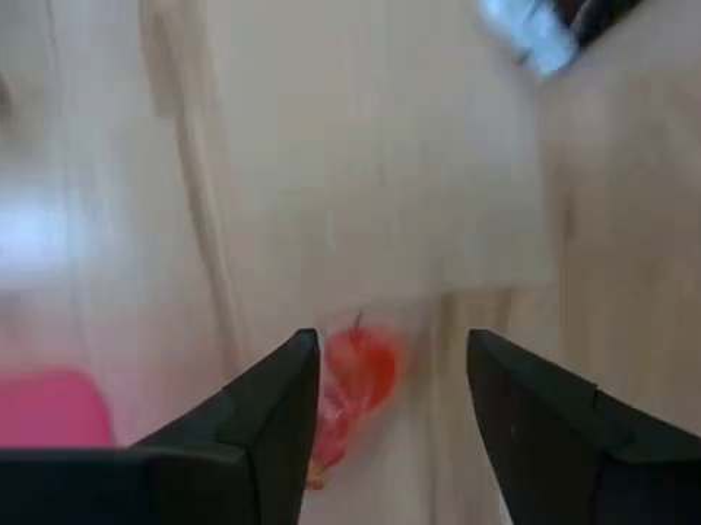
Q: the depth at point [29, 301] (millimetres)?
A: Around 173 mm
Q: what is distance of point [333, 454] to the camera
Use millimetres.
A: Around 145 mm
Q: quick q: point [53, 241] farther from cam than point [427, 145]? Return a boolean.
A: True
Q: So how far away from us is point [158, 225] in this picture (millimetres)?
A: Around 154 mm
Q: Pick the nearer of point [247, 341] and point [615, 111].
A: Point [615, 111]
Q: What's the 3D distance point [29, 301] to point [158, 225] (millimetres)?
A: Around 64 mm
